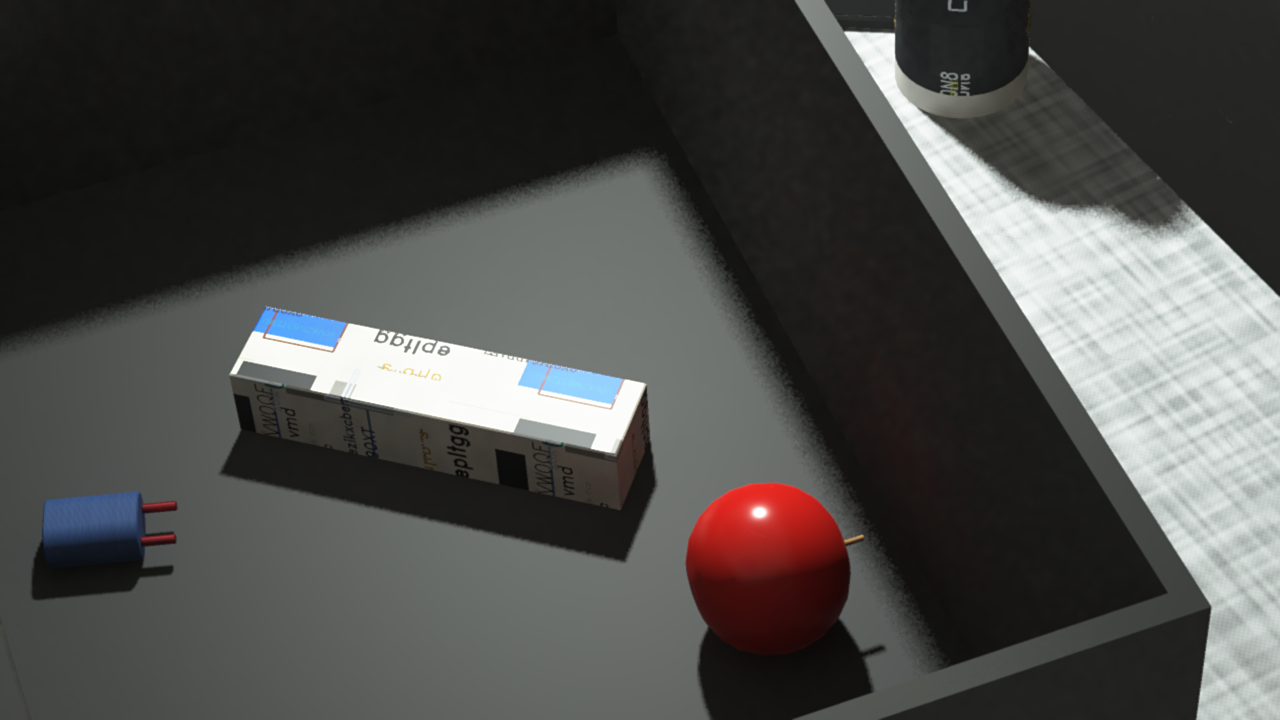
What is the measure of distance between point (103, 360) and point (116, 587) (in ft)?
0.45

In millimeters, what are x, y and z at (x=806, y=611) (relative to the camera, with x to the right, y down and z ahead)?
(68, 103, 1314)

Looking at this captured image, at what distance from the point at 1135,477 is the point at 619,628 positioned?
0.24m

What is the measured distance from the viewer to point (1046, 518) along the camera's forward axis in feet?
3.93

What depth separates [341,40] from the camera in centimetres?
156.5

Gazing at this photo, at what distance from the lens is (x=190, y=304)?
4.966 ft

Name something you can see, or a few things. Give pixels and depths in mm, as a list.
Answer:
- plug [99,529]: 1394 mm

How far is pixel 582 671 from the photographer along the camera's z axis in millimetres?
1356

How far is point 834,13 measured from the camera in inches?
63.93

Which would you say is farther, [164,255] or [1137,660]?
[164,255]

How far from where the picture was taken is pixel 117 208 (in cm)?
156.0

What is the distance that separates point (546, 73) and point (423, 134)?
0.240 ft

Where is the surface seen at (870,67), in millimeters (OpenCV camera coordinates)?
(116, -147, 1607)

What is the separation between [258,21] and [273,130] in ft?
0.23

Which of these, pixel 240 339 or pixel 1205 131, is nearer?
pixel 240 339

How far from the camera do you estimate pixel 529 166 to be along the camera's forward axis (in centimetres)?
156.6

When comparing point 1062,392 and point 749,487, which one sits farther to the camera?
point 749,487

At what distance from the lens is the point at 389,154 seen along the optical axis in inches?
62.08
